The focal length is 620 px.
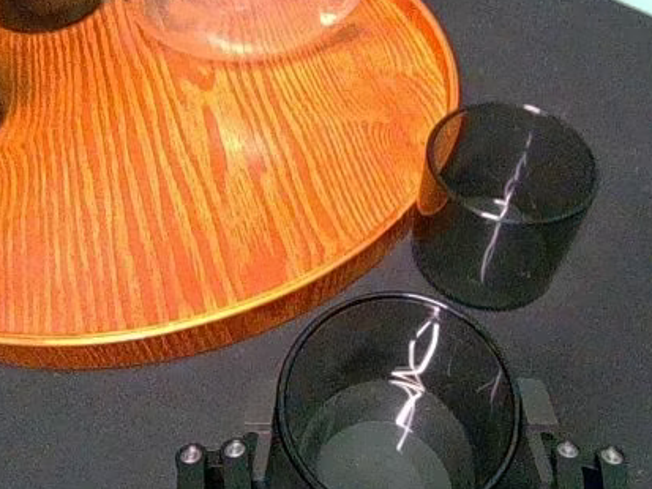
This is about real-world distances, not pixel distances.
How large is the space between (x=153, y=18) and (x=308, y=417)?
0.788ft

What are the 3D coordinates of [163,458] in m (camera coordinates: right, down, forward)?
(-0.055, 0.073, 0.219)

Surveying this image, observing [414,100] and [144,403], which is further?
[414,100]

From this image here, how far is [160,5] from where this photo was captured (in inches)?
12.91

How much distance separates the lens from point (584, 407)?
22.5 centimetres

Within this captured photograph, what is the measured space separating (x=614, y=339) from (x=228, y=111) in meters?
0.216

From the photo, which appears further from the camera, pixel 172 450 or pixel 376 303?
pixel 172 450

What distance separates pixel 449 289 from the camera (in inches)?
9.96

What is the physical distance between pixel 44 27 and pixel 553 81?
0.298 meters

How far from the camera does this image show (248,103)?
0.331 meters

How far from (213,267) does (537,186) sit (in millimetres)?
144

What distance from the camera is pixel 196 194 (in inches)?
11.45

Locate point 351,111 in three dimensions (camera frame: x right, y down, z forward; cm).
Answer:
(1.4, -7.1, 32.6)

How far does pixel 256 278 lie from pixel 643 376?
15.8 cm

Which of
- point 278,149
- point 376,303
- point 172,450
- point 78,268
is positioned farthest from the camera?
point 278,149

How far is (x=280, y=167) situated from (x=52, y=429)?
0.145 metres

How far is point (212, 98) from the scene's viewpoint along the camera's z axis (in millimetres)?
334

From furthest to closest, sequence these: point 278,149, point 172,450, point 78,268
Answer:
1. point 278,149
2. point 78,268
3. point 172,450

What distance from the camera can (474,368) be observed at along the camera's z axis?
187 mm

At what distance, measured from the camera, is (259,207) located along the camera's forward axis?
0.935 feet

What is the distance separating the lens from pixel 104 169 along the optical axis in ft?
0.991

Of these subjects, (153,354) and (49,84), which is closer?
(153,354)

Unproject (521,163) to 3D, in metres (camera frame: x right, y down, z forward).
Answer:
(0.086, -0.036, 0.266)
